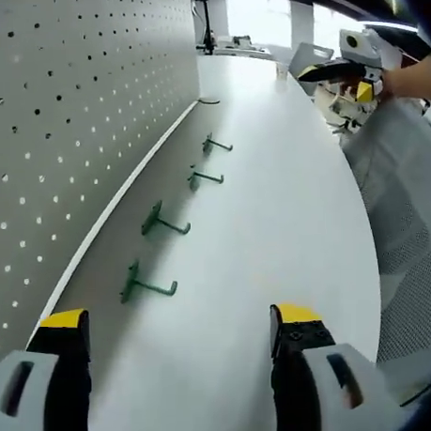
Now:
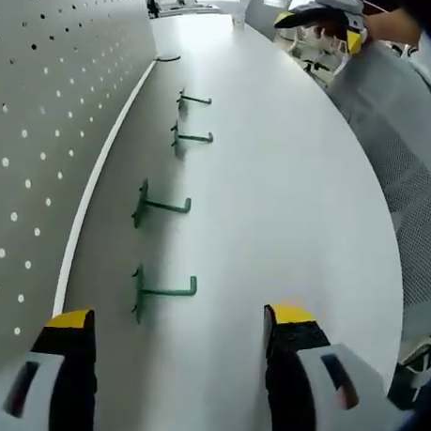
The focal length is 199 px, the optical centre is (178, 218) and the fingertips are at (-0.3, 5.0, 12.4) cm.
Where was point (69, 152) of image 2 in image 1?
[94, 180]
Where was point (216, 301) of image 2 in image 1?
[188, 305]
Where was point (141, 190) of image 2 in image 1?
[154, 208]
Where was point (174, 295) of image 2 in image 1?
[156, 291]
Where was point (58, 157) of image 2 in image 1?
[83, 183]
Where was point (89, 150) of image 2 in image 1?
[113, 181]
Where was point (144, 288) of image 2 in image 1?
[136, 279]
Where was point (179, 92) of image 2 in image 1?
[207, 136]
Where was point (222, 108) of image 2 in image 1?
[242, 154]
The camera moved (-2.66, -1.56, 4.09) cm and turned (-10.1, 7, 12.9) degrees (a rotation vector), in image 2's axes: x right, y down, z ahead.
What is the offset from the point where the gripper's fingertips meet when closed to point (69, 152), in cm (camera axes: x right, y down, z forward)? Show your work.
Same point in image 1: (94, 180)
Lens distortion: too large to triangulate
Depth by eye ≈ 15.3 cm
Right of the camera ≈ -9.8 cm
Down from the camera ≈ -5.9 cm
Offset = (right, down, depth) - fingertips = (-9.8, -5.9, 15.3) - (-0.3, 5.0, 12.4) = (-9.5, -10.9, 2.9) cm
Would closing now pinch that exact spot? no
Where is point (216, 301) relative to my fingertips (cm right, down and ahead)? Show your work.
Same point in image 1: (188, 305)
Lens distortion: small
With the camera's turn undone = (188, 305) rotated by (10.1, -7, -12.9) degrees = (178, 264)
Parallax in x = 178 - 216 = -38 px
Pixels from centre = 178 - 178 = 0 px
Depth = (focal length × move right - pixels from centre × move ahead) / parallax = (199 × (-2.66) - 0 × 4.09) / (-38) = (-529.34 - 0) / (-38) = -529.34 / (-38) = 13.9 cm
Right of the camera ≈ 2.9 cm
Down from the camera ≈ 6.3 cm
Offset = (right, down, depth) - fingertips = (2.9, 6.3, 13.9) - (-0.3, 5.0, 12.4) = (3.2, 1.3, 1.5) cm
Would closing now pinch that exact spot? maybe
